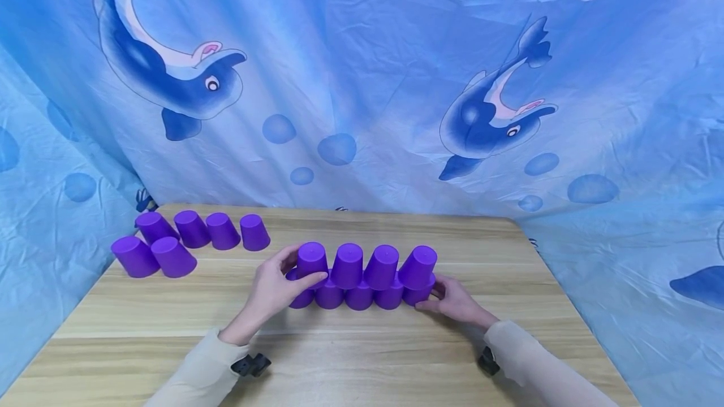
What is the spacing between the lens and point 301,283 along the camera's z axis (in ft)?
1.271

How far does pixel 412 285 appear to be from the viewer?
0.488 meters

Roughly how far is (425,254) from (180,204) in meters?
0.647

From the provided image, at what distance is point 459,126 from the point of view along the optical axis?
0.547 meters

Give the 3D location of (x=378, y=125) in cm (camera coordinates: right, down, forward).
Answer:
(2.0, -17.8, 54.3)

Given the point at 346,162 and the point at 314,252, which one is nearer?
the point at 314,252

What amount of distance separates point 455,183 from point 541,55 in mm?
312

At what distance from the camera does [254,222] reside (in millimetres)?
566

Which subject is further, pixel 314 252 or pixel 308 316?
pixel 308 316

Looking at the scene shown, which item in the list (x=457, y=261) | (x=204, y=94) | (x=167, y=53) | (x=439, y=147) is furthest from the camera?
(x=457, y=261)

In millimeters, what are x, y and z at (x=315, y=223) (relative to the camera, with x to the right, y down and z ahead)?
(-143, 62, 709)

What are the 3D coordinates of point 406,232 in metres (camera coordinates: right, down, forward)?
(0.106, 0.091, 0.725)

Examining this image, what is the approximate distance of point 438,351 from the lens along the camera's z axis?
1.607 feet

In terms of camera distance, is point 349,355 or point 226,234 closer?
point 349,355

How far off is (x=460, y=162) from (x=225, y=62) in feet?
1.689

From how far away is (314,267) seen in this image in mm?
422

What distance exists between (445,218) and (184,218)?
66.5 cm

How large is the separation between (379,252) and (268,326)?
26.1 centimetres

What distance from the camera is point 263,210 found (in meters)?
0.726

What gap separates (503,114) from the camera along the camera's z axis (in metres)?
0.533

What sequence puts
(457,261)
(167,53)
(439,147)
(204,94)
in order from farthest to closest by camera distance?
(457,261)
(439,147)
(204,94)
(167,53)

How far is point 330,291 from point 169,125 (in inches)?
19.41

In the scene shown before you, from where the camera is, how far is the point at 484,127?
0.552m
